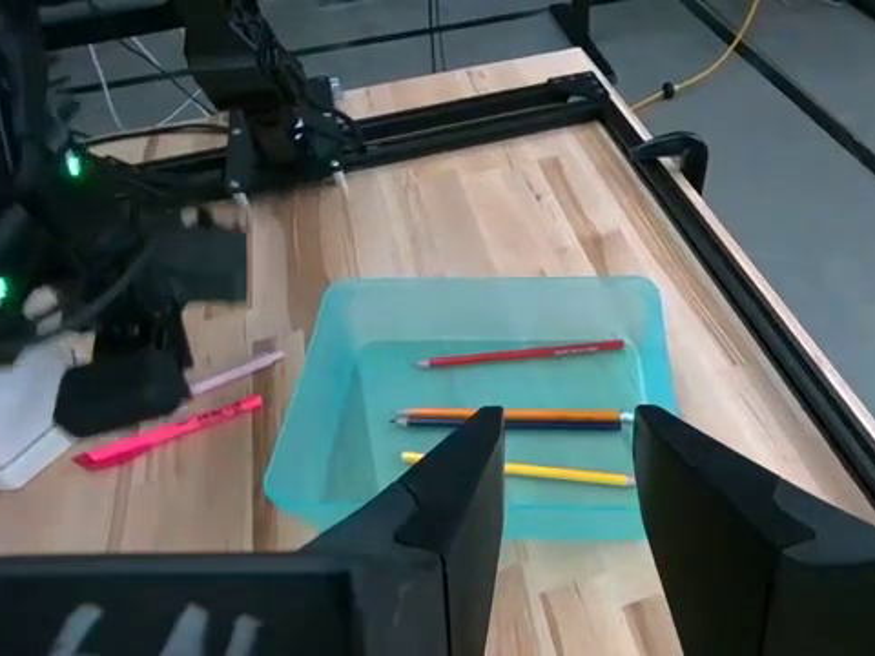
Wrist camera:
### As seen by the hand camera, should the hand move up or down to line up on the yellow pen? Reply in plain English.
In my own camera frame, to point at the yellow pen I have to go down.

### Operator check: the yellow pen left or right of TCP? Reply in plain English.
Compared with the jaws, the yellow pen is off to the right.

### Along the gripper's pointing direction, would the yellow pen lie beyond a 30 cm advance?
No

